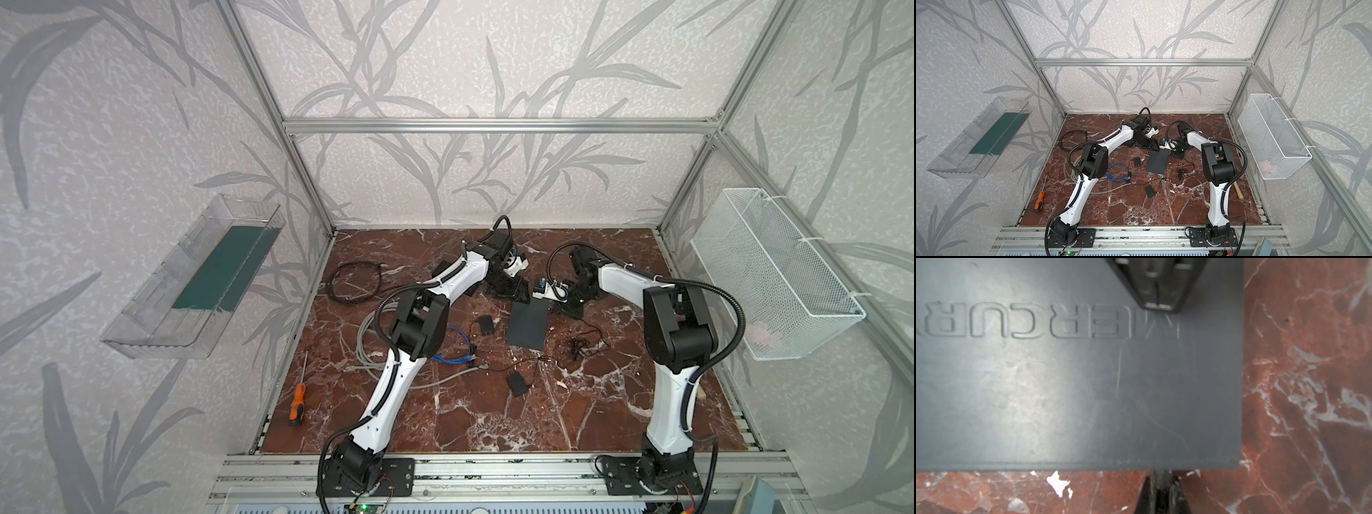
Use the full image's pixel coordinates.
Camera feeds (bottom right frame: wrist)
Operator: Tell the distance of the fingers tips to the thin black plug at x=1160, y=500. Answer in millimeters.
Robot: 9 millimeters
